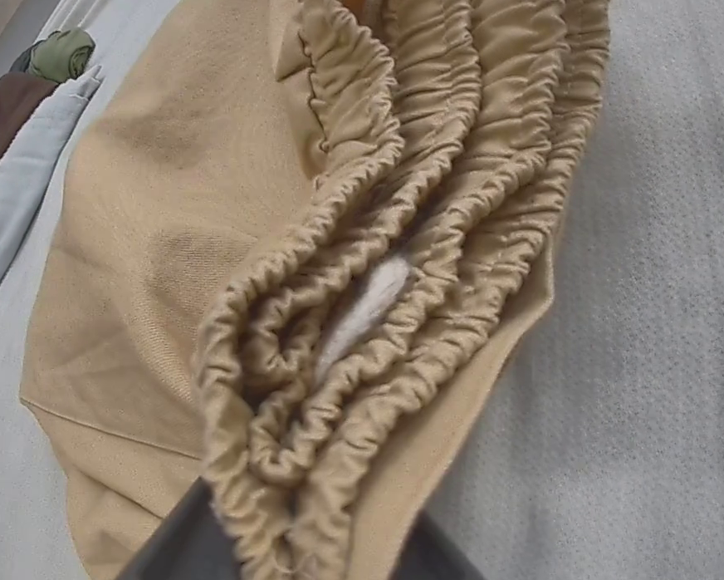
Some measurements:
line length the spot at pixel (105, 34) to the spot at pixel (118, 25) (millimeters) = 36
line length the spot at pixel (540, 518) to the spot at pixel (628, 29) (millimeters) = 125
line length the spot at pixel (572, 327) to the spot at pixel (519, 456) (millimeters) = 30
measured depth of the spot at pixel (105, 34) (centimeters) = 39.0
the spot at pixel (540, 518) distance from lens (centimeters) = 8.8
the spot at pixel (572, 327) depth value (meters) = 0.095
